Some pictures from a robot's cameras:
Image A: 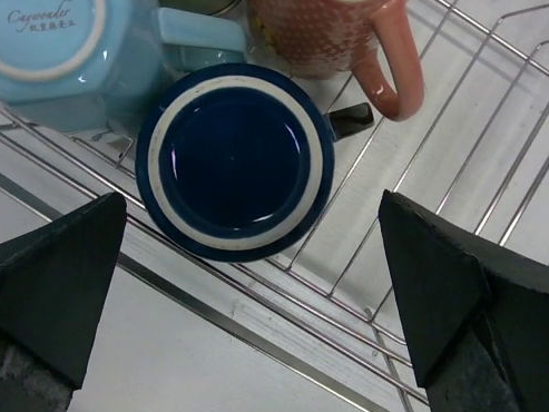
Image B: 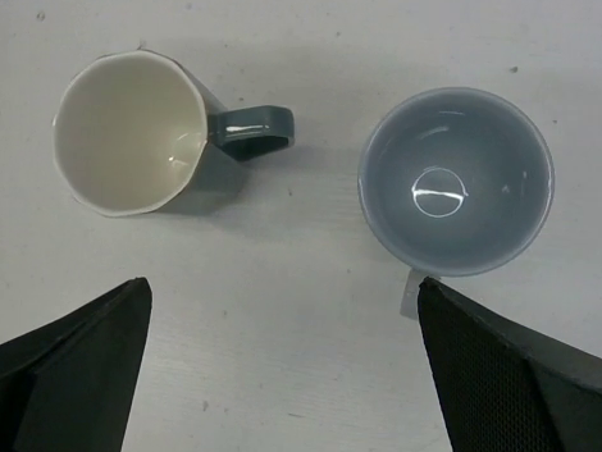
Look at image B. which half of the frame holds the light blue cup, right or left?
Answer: right
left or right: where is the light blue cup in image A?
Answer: left
